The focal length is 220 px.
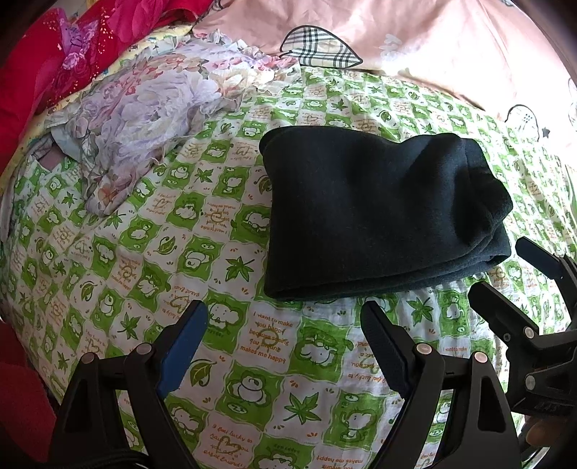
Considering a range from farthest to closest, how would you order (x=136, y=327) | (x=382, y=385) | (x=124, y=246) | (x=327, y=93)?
(x=327, y=93) > (x=124, y=246) > (x=136, y=327) > (x=382, y=385)

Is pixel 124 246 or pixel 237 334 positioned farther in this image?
pixel 124 246

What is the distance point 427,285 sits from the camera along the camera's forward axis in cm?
16.4

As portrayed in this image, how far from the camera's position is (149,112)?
9.18 inches

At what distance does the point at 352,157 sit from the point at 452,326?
0.557 ft

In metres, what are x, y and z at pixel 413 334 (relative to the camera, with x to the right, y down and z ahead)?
(0.104, 0.074, 0.144)

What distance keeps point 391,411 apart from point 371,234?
0.133 m

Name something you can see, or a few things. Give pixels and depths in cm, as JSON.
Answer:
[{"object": "crumpled floral cloth", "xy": [144, 119], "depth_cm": 23.1}, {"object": "bed", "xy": [252, 360], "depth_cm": 14.3}]

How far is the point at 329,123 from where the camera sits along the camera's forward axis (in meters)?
0.280

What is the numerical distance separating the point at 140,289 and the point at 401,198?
23.7 cm

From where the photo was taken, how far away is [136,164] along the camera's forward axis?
237mm

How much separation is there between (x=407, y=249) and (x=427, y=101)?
36.4cm

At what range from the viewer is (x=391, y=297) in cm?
16.4

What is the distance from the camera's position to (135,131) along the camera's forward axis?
226mm

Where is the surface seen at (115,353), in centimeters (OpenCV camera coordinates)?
(-15.5, 10.2, 14.0)

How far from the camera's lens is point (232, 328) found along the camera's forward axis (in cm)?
15.8

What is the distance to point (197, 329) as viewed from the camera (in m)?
0.096

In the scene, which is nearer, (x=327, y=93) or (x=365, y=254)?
(x=365, y=254)
